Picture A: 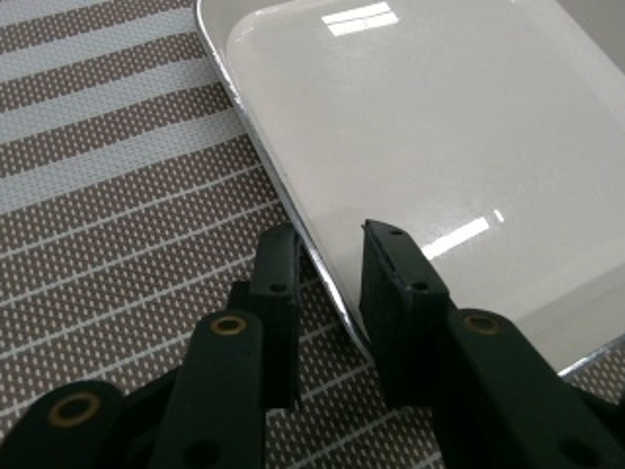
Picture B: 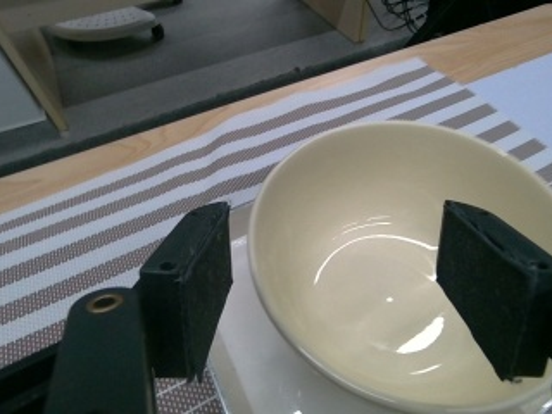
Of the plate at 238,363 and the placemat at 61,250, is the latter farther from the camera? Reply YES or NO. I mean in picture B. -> YES
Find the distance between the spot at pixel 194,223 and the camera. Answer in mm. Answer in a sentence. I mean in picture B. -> Looking through the camera, the spot at pixel 194,223 is about 90 millimeters away.
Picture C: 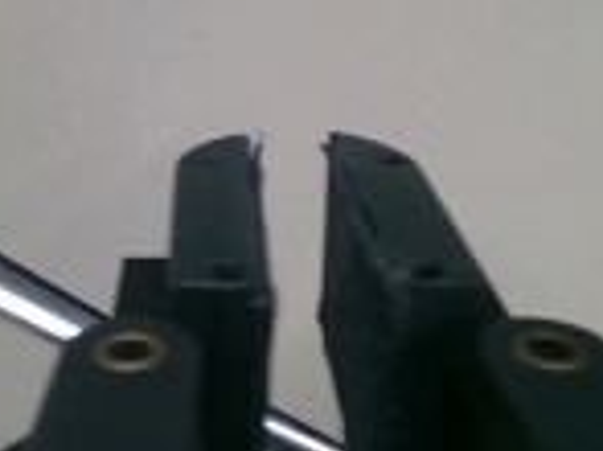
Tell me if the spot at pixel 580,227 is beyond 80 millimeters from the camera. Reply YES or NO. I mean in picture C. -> YES
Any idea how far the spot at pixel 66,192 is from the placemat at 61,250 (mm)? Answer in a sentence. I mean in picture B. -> distance from the spot at pixel 66,192 to the placemat at 61,250 is roughly 56 millimeters
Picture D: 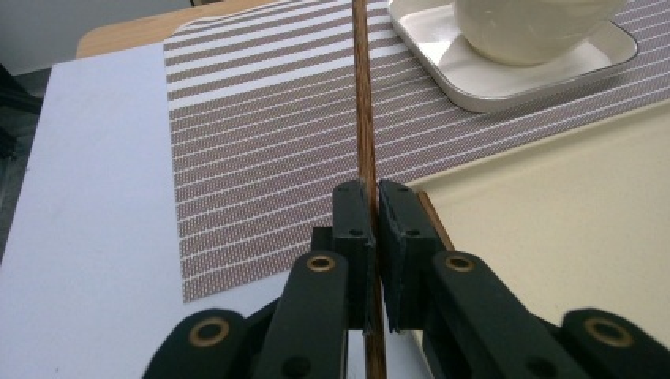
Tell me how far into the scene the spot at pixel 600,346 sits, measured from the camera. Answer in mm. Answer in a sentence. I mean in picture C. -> The distance from the camera to the spot at pixel 600,346 is 75 millimeters.
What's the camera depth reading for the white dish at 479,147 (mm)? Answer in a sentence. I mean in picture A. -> Looking through the camera, the white dish at 479,147 is about 139 millimeters away.
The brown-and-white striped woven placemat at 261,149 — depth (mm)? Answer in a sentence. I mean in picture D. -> The picture puts the brown-and-white striped woven placemat at 261,149 at a depth of 231 millimeters.
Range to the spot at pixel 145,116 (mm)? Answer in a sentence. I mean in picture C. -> The camera sees the spot at pixel 145,116 at a depth of 171 millimeters.
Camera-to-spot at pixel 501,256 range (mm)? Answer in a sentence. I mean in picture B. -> The spot at pixel 501,256 appears at a camera distance of 73 millimeters.
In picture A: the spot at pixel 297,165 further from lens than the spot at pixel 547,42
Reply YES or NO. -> NO
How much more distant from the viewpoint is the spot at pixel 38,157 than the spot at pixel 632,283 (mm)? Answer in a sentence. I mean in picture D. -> Compared with the spot at pixel 632,283, the spot at pixel 38,157 is farther from the lens by 72 millimeters.
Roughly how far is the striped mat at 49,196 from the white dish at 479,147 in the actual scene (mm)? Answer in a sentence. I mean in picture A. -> The distance from the striped mat at 49,196 to the white dish at 479,147 is 130 millimeters.
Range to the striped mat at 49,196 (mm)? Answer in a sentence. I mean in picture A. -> Judging by eye, the striped mat at 49,196 is 113 millimeters from the camera.
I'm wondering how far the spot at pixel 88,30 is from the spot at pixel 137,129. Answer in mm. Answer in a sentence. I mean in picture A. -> In the real scene, the spot at pixel 137,129 and the spot at pixel 88,30 are separated by 45 millimeters, point to point.
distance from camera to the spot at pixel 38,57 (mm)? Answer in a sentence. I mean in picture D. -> The estimated depth of the spot at pixel 38,57 from the camera is 1120 millimeters.
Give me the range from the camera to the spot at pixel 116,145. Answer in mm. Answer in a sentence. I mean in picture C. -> Along the camera's viewing axis, the spot at pixel 116,145 is 168 millimeters out.
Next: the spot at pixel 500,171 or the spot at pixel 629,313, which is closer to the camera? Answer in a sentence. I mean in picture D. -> Of the spot at pixel 629,313 and the spot at pixel 500,171, the one nearer the lens is the spot at pixel 629,313.
